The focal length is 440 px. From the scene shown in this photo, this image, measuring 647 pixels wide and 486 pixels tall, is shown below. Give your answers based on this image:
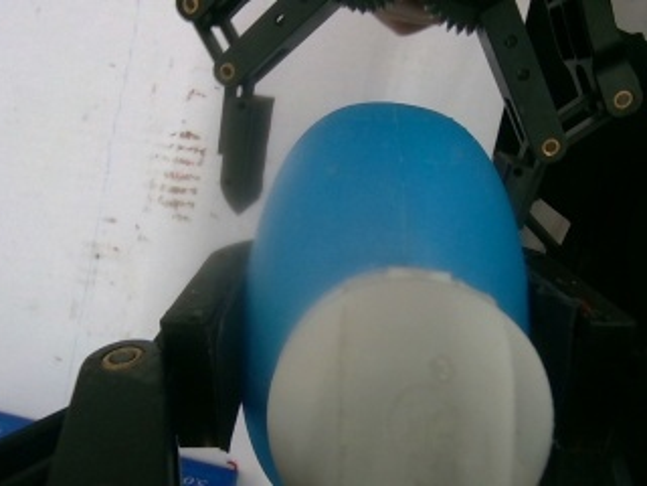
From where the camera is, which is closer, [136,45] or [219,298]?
[219,298]

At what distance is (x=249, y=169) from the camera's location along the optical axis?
0.157 m

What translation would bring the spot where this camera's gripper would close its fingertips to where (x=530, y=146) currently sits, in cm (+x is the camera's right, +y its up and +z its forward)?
(5.3, 3.8, 2.2)

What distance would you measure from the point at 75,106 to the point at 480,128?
0.328 metres

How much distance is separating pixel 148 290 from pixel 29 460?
31.7 cm

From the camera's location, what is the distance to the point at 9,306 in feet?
1.222

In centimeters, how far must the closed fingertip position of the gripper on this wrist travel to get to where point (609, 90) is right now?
8.9

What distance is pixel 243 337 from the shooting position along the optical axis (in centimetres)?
8.3

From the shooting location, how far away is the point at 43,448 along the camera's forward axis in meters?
0.065

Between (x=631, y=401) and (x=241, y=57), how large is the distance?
0.135 m

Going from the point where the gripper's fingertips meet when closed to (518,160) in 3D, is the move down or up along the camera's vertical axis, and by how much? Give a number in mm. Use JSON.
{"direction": "up", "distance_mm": 34}

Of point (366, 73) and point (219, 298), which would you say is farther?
point (366, 73)

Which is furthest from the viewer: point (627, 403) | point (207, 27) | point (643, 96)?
point (643, 96)

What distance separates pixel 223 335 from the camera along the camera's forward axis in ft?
0.248

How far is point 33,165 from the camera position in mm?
365

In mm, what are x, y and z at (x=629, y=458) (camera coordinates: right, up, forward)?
(47, -33, 66)

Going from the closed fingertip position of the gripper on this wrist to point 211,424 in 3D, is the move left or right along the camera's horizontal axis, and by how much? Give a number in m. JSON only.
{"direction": "left", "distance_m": 0.031}

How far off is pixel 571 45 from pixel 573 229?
20.31 inches

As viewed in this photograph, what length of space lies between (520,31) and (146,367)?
0.128m

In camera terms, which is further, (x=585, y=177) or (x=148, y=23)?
(x=585, y=177)

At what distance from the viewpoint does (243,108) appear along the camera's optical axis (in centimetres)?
14.8

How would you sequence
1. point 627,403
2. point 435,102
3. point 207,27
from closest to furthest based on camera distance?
point 627,403, point 207,27, point 435,102

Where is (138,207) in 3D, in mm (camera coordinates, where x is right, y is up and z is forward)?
(-151, 29, 362)

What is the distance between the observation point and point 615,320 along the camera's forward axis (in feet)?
0.227

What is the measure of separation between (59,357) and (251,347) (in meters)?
0.368

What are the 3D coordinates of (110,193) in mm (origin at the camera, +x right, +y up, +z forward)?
(-175, 41, 363)

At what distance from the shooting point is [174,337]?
0.234 ft
